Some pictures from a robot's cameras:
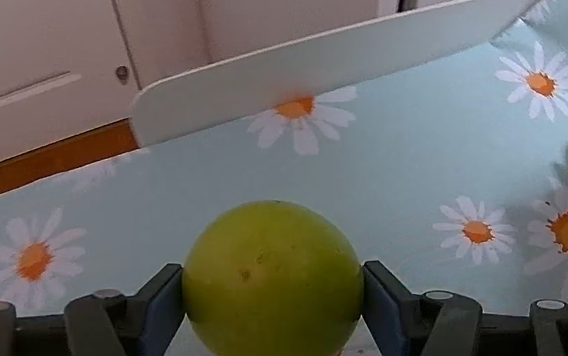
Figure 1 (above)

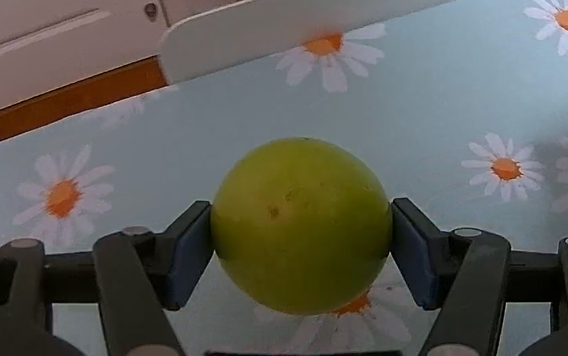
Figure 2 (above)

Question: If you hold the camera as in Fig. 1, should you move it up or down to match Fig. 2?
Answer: Down

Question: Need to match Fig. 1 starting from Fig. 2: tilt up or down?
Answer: Up

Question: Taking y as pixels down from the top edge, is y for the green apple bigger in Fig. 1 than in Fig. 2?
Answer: Yes

